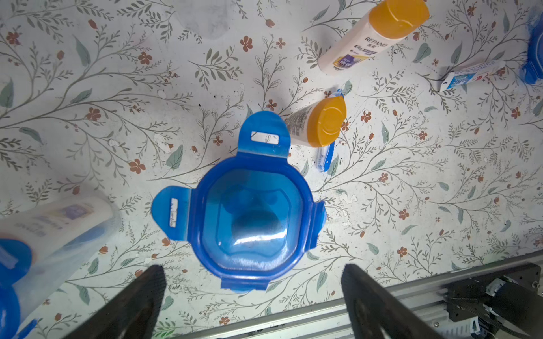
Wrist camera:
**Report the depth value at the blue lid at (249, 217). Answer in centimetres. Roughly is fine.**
12 centimetres

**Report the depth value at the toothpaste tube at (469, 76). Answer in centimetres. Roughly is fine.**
29 centimetres

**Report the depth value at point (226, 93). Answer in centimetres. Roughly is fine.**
25 centimetres

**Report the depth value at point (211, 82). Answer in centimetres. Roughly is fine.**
25 centimetres

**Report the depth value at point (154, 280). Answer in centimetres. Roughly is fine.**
8 centimetres

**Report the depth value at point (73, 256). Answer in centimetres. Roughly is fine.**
19 centimetres

